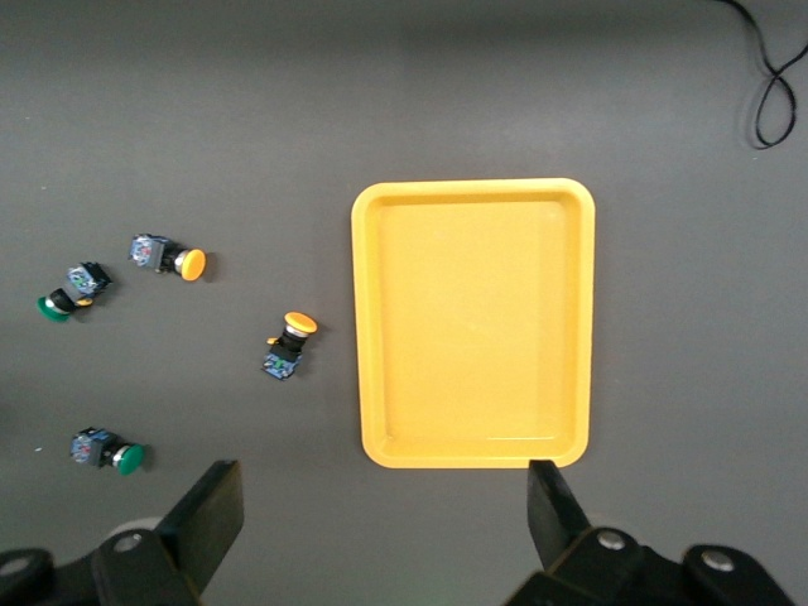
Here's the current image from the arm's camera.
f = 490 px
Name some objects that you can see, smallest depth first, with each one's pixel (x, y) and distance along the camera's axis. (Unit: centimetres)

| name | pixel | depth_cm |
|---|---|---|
| small toy figure | [85, 282] | 56.2 |
| small toy figure | [159, 254] | 56.2 |
| small toy figure | [284, 355] | 58.0 |
| yellow plastic tray | [474, 298] | 58.2 |
| small toy figure | [99, 448] | 59.5 |

